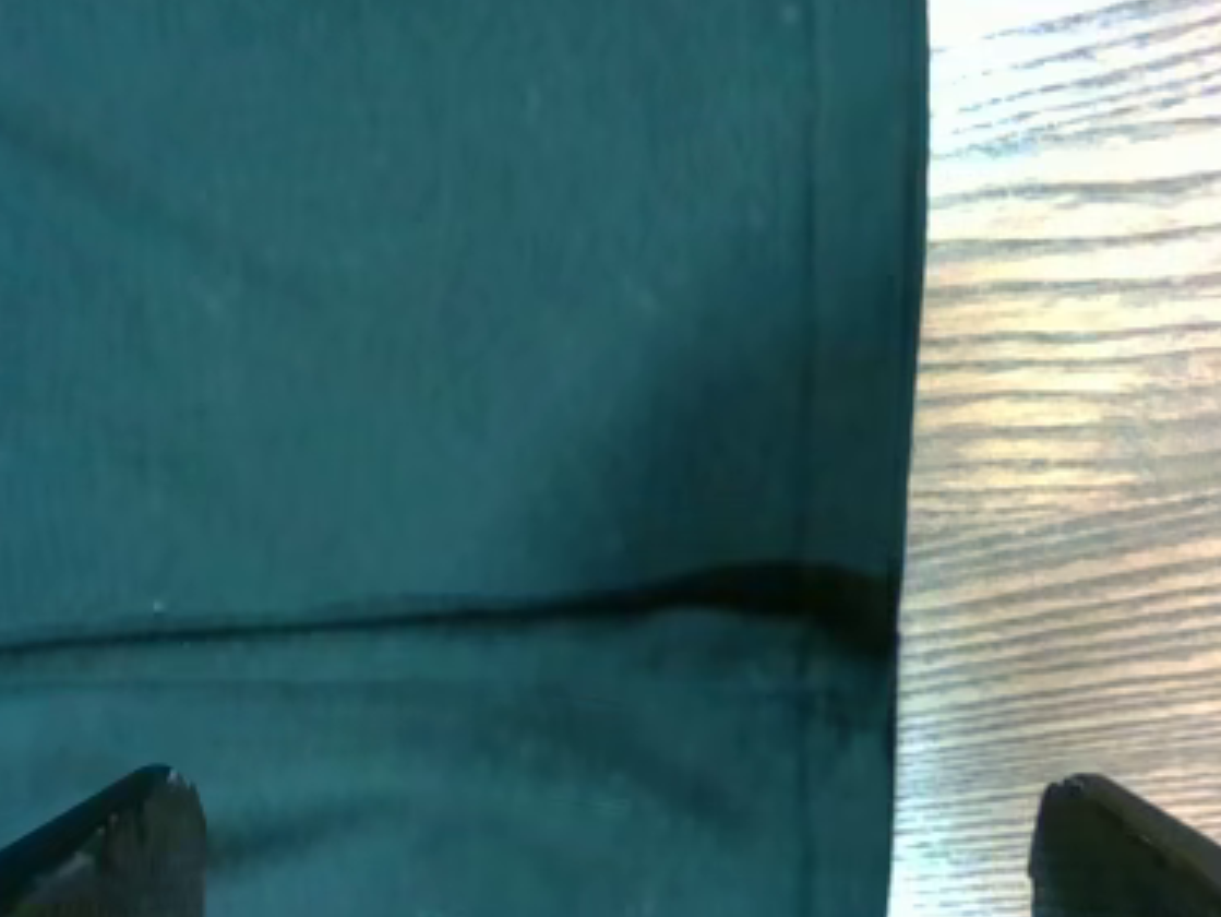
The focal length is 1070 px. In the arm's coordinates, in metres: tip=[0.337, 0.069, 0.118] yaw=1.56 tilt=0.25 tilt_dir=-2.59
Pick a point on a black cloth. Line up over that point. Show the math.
Black cloth: at (250, 237)
Spot straight below the gripper: (701, 479)
Gap right in the image ~ -0.095 m
Gap up in the image ~ 0.048 m
Image right, in the arm's axes = (cos(yaw), sin(yaw)) = (cos(1.56), sin(1.56)) = (0.011, 1.000)
Image up, in the arm's axes = (-sin(yaw), cos(yaw)) = (-1.000, 0.011)
Move = gap right * image right + gap up * image up = -0.095 * (0.011, 1.000) + 0.048 * (-1.000, 0.011) = (-0.049, -0.094) m
Goal = tip + move = (0.337, 0.069) + (-0.049, -0.094) = (0.288, -0.025) m
Distance to move = sqrt((-0.049)**2 + (-0.094)**2) = 0.106 m
Lined up before the move (within 0.02 m)? 0.106 >= 0.02, so no
